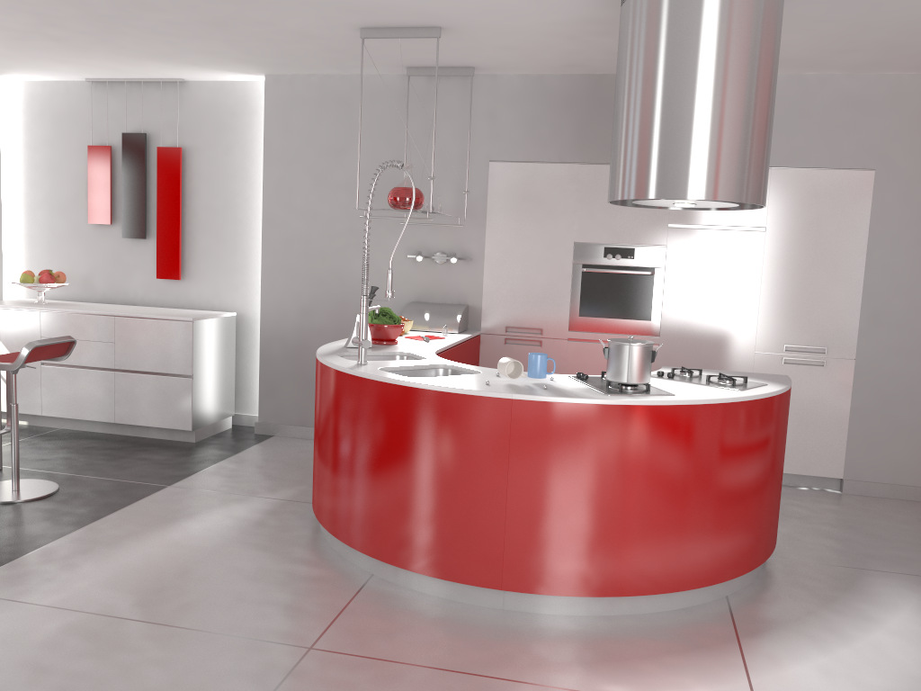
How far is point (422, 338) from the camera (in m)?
4.872
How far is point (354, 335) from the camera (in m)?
4.220
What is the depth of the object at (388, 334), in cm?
449.0
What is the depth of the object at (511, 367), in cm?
331.2
